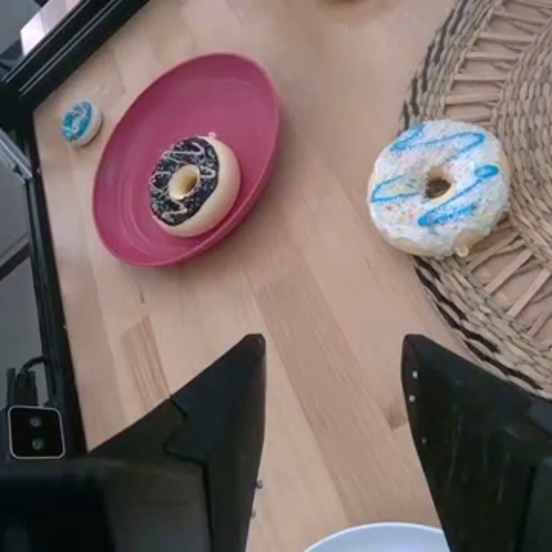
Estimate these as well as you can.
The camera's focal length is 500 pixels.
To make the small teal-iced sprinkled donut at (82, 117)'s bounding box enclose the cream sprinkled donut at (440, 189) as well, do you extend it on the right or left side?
Right
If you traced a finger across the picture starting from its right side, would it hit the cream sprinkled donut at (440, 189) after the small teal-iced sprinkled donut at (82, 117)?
No
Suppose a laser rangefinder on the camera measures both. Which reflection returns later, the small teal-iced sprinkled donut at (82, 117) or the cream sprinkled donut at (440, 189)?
The small teal-iced sprinkled donut
